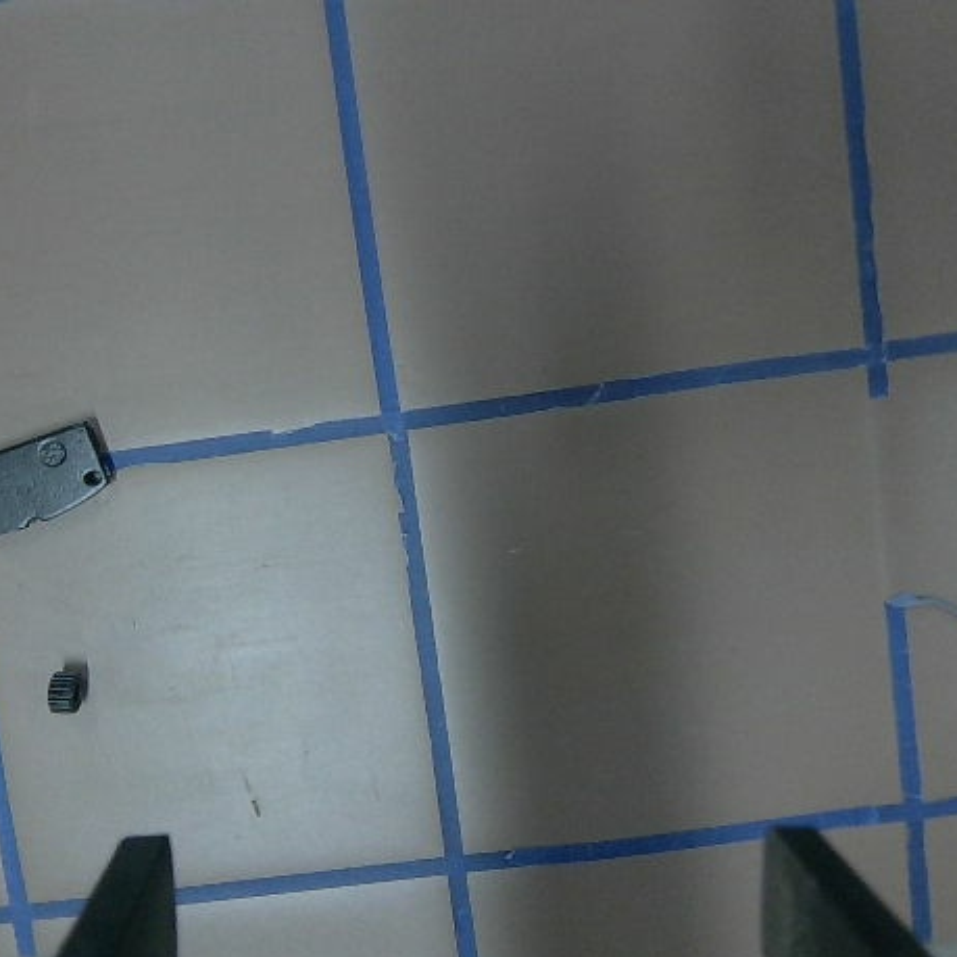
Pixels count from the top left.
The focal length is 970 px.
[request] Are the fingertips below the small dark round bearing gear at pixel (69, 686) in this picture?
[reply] Yes.
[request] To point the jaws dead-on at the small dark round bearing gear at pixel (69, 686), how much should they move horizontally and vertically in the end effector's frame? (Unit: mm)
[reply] 180 millimetres left, 76 millimetres down.
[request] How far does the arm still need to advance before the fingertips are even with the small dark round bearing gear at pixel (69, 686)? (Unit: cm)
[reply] 34 centimetres.
